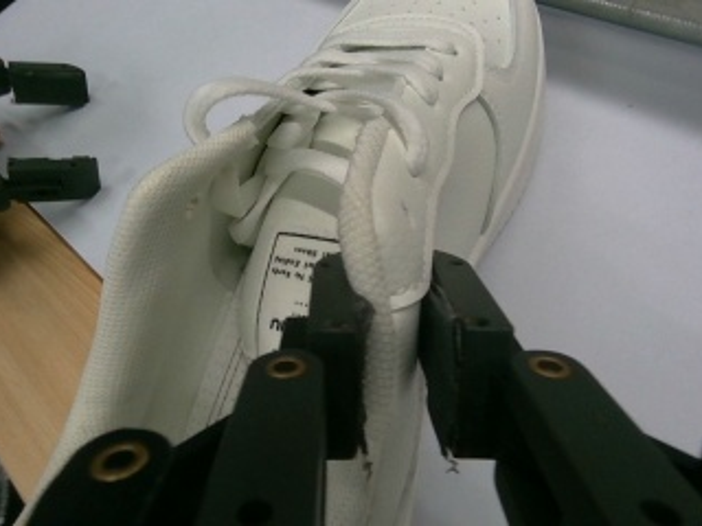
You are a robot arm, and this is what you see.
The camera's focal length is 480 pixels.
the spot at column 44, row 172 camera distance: 23 centimeters
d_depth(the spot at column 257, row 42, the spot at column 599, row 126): 8 centimeters
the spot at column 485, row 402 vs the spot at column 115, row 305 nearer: The spot at column 485, row 402
